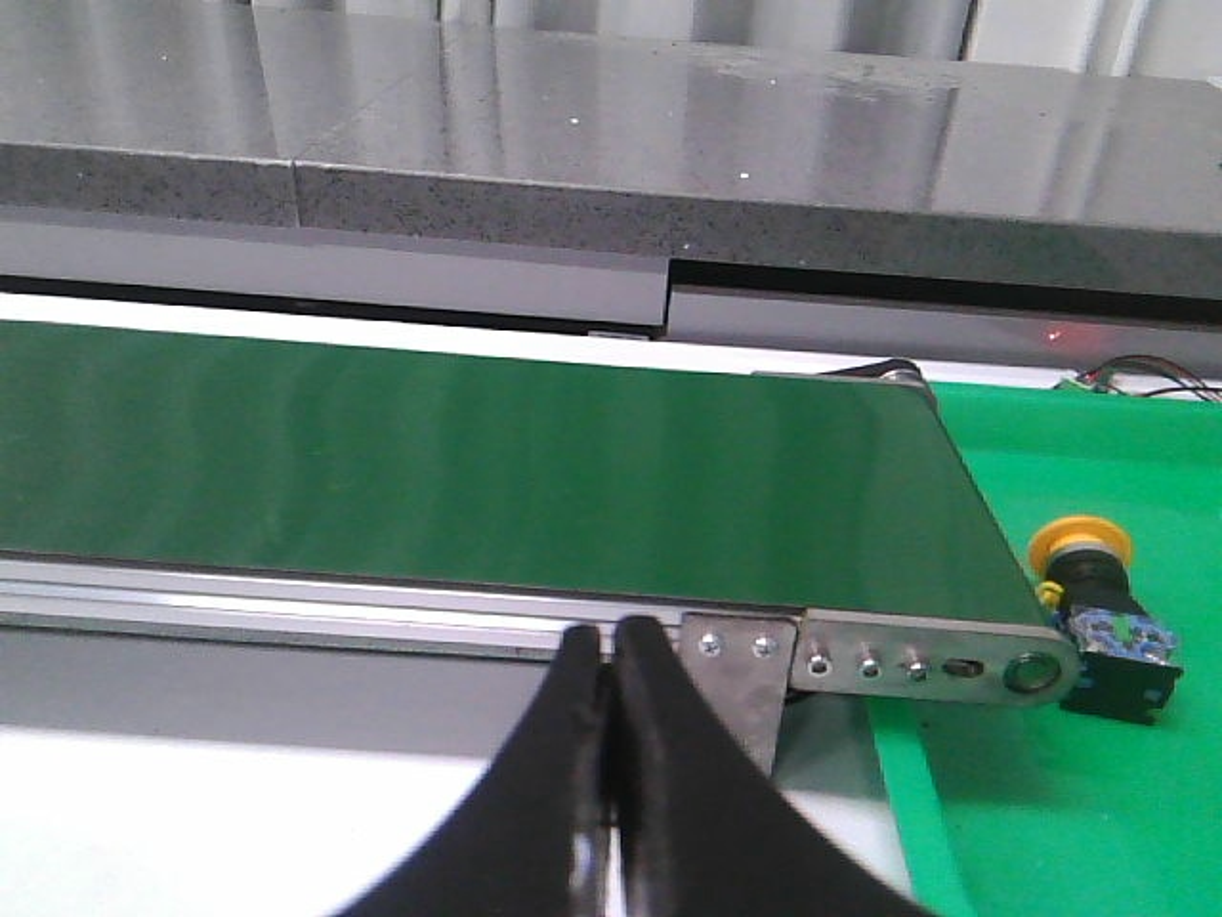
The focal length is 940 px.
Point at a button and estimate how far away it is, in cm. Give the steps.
Position in the image: (1093, 608)
Edge pixels: (1081, 517), (1130, 721)
Span in the image = √((1130 − 1081)² + (721 − 517)²) = 210 px
Actual span ≈ 8.3 cm
Depth = focal length × actual span / span in the image = 940 × 8.3 / 210 = 37.2 cm
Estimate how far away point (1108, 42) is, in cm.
104.7
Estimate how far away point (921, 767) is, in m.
0.28
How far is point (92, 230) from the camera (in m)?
0.57
